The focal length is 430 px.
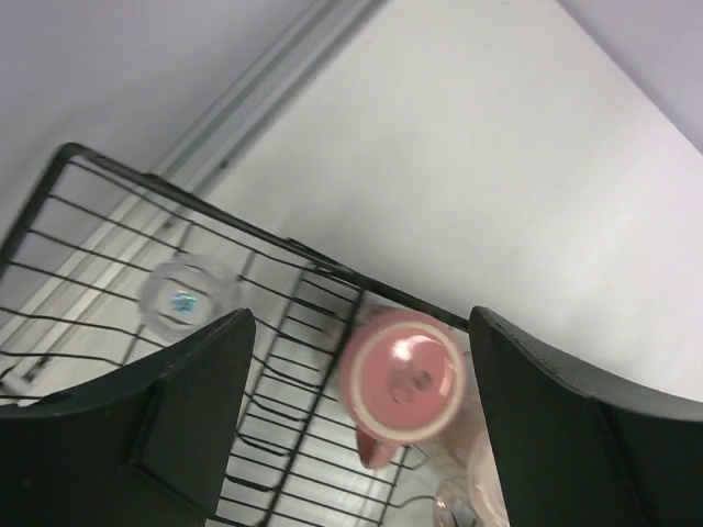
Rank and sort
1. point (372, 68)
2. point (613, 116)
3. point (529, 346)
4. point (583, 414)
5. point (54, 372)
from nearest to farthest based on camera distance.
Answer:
point (583, 414) < point (529, 346) < point (54, 372) < point (372, 68) < point (613, 116)

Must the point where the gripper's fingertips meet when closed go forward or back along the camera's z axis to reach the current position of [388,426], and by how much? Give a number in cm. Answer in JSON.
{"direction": "forward", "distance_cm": 11.9}

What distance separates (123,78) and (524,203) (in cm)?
38.4

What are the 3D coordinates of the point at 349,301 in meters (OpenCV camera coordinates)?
(-0.007, 0.034, 0.397)

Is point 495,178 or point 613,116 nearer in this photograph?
point 495,178

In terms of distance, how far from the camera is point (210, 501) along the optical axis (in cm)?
10.8

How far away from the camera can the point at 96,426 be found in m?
0.063

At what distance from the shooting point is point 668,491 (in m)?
0.056

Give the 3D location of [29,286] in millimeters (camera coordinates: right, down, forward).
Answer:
(-275, 18, 356)

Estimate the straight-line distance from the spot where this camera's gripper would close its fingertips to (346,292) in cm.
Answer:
25.0

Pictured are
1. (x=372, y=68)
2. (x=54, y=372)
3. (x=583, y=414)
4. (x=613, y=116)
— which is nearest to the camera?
(x=583, y=414)

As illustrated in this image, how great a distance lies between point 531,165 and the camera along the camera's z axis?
0.466 metres

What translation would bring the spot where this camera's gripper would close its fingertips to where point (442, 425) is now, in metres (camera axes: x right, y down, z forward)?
(0.054, 0.086, 0.129)

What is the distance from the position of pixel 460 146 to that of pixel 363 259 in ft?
0.526

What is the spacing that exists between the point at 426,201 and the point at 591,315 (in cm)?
22.7

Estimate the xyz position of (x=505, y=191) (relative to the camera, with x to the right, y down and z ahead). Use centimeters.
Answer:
(15.9, -7.8, 45.7)

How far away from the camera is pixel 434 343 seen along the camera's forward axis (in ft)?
0.911

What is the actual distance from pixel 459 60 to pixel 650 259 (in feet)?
1.038

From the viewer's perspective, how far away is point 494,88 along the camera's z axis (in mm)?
462

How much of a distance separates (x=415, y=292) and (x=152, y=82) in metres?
0.286

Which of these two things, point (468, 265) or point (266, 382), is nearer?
point (266, 382)

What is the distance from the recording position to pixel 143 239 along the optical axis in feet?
1.264

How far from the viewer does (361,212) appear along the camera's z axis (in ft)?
1.380

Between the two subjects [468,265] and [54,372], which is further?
[468,265]

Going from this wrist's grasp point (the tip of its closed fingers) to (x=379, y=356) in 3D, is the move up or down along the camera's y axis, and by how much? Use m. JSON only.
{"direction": "down", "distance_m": 0.039}

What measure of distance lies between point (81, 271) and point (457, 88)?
0.406 meters

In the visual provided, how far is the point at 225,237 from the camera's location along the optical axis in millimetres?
388
